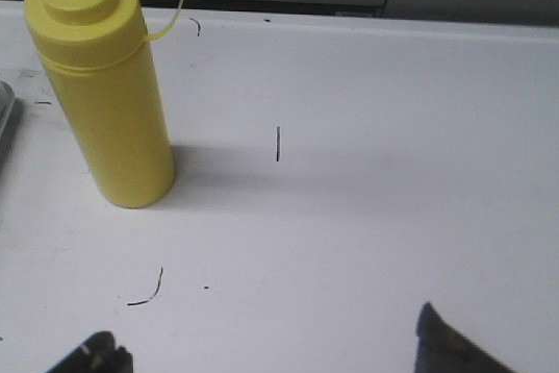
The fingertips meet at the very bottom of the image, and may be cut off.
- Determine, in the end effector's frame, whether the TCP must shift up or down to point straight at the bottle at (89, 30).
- up
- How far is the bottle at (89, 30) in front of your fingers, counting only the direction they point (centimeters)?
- approximately 18.6 cm
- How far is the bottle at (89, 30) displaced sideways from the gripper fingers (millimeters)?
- 93 mm left
